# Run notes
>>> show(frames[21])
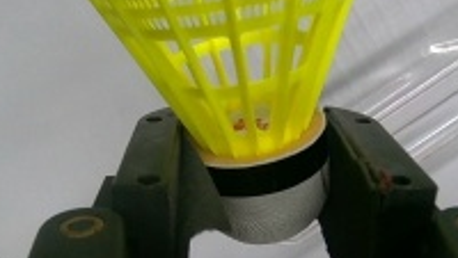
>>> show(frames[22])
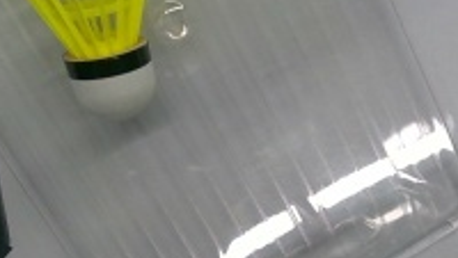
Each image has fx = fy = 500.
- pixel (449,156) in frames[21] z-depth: 28.4 centimeters.
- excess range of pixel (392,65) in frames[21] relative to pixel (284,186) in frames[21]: 18.9 centimeters.
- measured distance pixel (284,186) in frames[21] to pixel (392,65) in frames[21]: 21.2 centimeters.
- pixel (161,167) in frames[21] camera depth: 8.7 centimeters.
